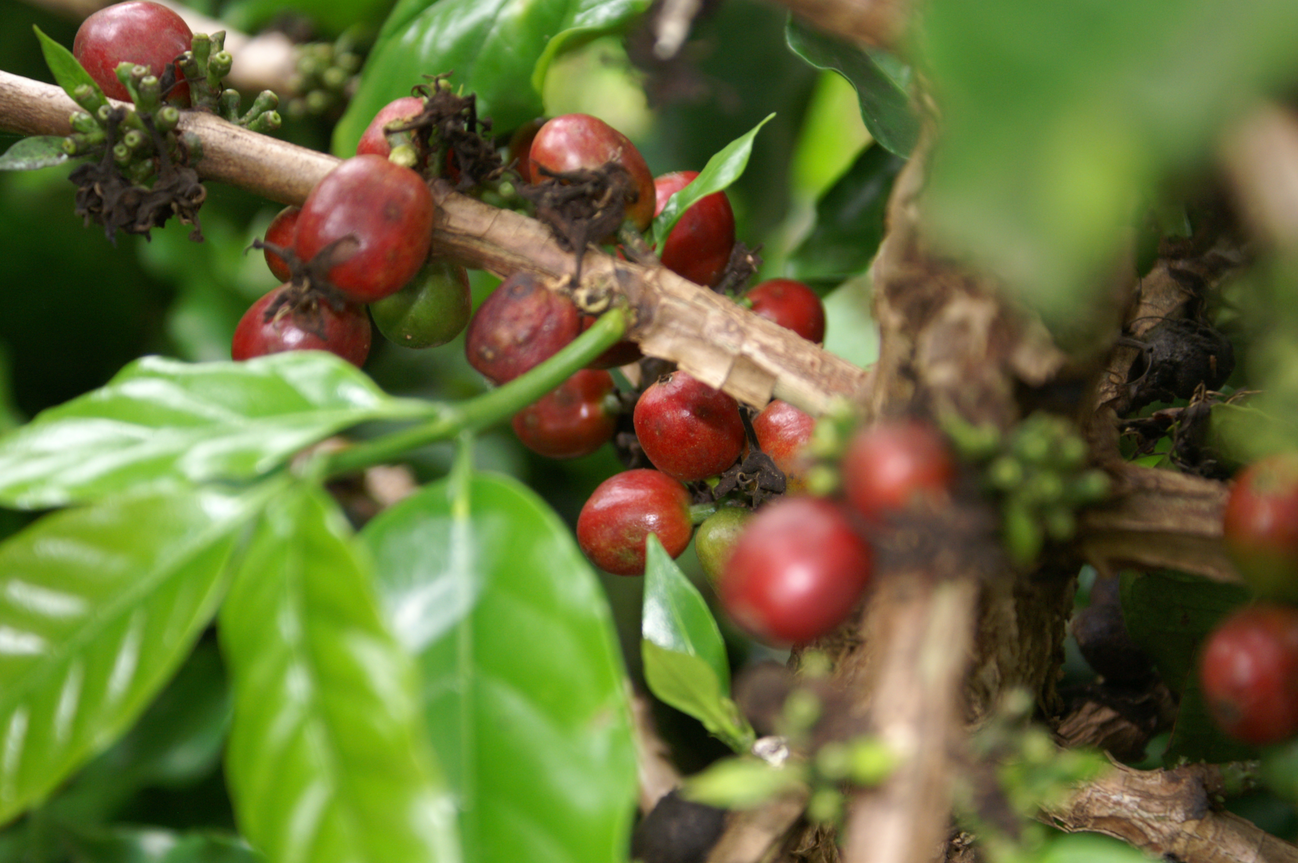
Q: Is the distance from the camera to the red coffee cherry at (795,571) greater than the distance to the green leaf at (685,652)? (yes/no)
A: No.
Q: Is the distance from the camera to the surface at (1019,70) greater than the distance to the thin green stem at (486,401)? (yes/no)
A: No.
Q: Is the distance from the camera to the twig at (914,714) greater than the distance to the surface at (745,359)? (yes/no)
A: No.
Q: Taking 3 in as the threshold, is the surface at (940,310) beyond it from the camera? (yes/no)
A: Yes.
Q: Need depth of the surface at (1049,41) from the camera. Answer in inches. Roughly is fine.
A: 4 in.
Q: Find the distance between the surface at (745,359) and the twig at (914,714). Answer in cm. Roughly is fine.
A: 5 cm.
